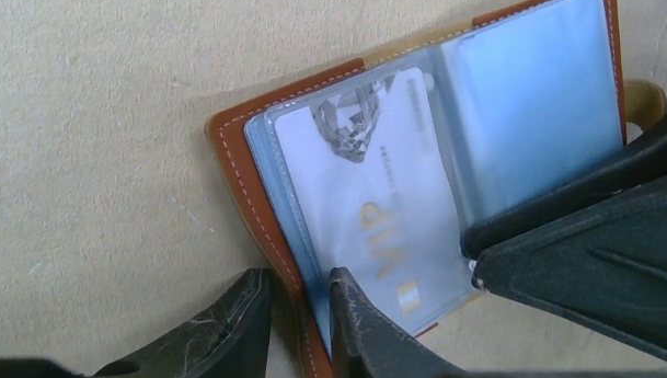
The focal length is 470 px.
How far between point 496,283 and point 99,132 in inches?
5.06

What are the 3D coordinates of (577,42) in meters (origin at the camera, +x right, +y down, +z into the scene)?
(0.092, -0.055, 0.180)

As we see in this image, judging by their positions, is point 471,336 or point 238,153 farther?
point 471,336

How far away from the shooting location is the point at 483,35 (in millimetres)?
163

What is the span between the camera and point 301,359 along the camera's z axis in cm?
15.7

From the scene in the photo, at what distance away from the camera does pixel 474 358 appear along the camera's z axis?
0.646 feet

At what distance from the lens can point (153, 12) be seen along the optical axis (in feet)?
0.424

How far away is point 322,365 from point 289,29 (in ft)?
0.360

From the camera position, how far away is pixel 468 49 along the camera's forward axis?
0.161 metres

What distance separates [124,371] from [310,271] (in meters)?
0.082

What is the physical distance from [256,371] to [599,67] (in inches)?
6.72

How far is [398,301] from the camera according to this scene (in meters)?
0.165

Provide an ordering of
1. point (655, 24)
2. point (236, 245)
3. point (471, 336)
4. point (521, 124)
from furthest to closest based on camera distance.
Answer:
point (655, 24) → point (471, 336) → point (521, 124) → point (236, 245)

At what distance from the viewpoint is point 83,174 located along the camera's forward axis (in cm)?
12.7

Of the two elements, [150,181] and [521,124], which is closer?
[150,181]

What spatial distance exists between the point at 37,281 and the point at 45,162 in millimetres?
32

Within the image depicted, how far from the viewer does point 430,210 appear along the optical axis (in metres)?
0.165

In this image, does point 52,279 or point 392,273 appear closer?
point 52,279

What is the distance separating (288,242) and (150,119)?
0.175 ft

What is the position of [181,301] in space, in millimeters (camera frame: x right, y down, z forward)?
(-47, 35, 142)

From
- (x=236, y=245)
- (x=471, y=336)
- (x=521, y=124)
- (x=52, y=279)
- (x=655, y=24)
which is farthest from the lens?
(x=655, y=24)

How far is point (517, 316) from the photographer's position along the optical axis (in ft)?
0.669

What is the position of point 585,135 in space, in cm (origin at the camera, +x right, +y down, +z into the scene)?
(10.0, -2.1, 18.8)
